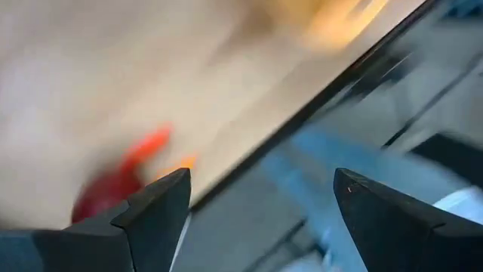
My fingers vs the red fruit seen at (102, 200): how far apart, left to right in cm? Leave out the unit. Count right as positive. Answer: -14.5
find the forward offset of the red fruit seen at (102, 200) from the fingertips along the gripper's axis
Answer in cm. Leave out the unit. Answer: 10.1
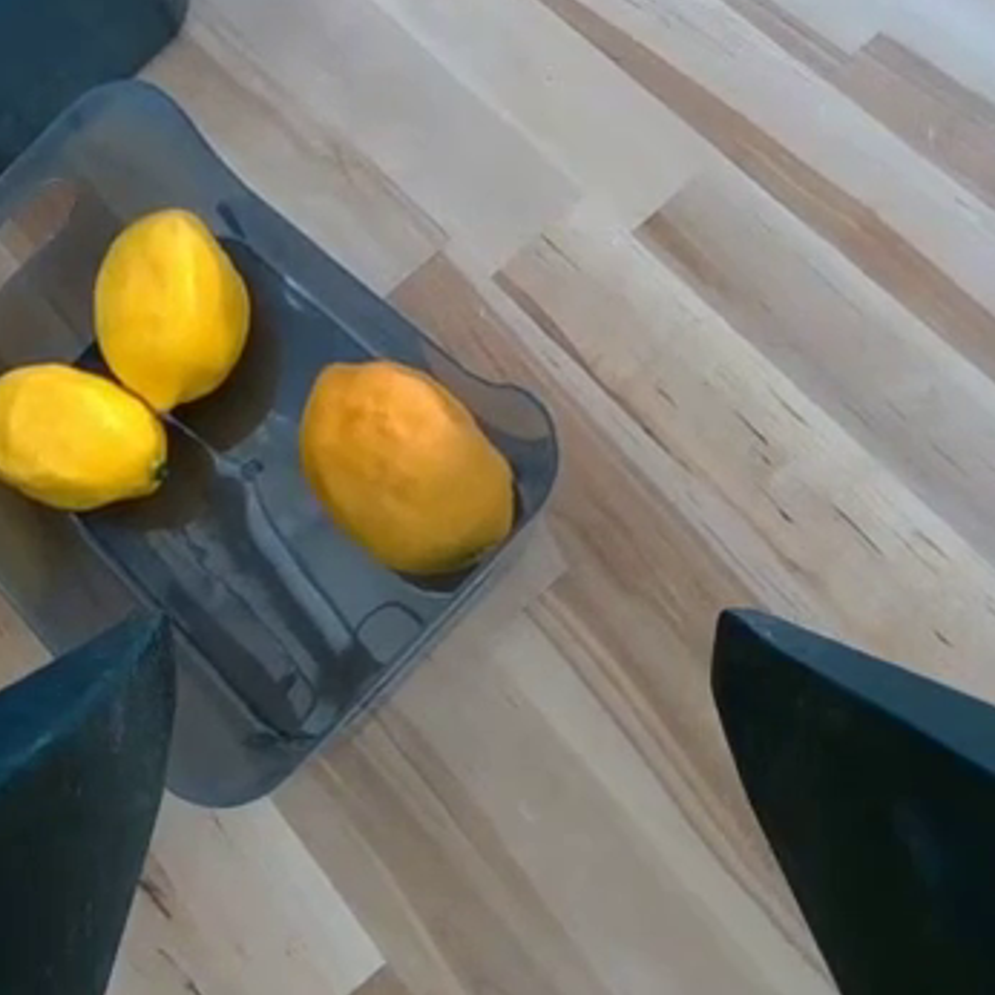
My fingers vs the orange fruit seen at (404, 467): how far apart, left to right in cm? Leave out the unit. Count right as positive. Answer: -0.3
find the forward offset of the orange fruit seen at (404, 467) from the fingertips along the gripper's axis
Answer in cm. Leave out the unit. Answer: 16.0
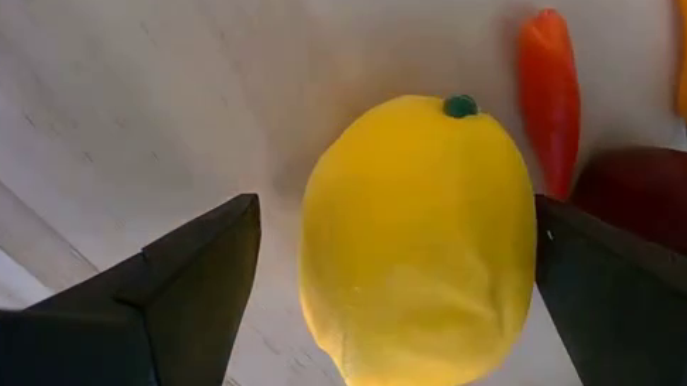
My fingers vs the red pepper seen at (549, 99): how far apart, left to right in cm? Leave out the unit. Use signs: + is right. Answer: 4.1
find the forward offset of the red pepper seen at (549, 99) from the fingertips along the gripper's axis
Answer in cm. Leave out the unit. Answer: 2.1
